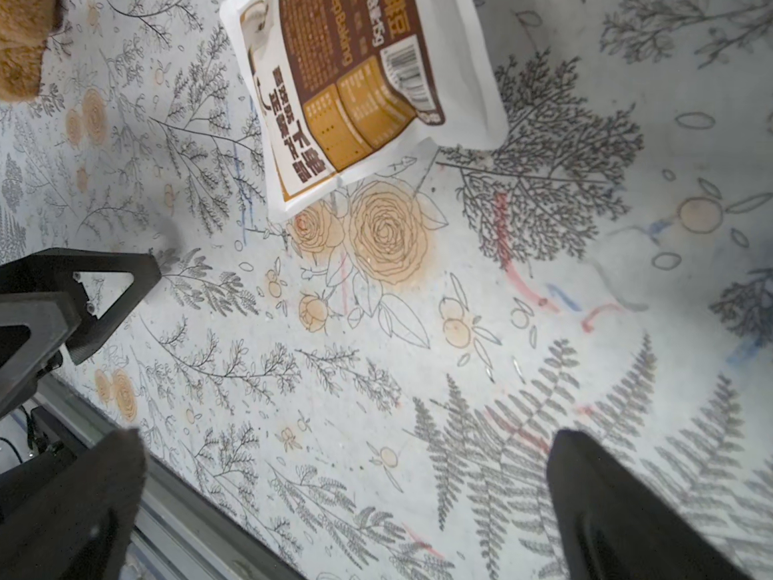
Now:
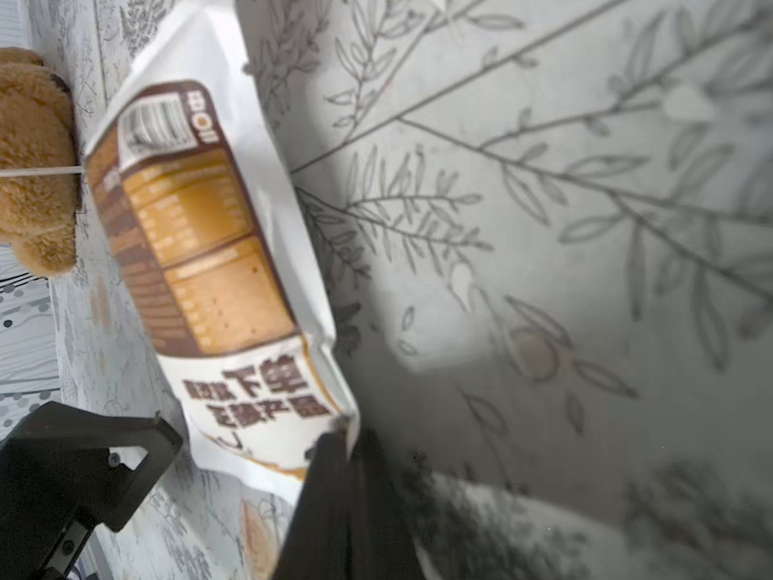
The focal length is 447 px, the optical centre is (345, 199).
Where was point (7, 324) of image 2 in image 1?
out of view
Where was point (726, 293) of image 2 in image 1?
out of view
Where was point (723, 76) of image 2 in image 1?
out of view
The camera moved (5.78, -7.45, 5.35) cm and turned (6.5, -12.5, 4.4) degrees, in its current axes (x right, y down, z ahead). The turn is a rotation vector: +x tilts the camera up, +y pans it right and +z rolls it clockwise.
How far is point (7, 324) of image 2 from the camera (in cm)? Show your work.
In image 1: out of view, so can't triangulate
Depth ≈ 61.8 cm
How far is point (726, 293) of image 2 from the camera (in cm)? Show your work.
In image 1: out of view, so can't triangulate
Depth ≈ 4.8 cm
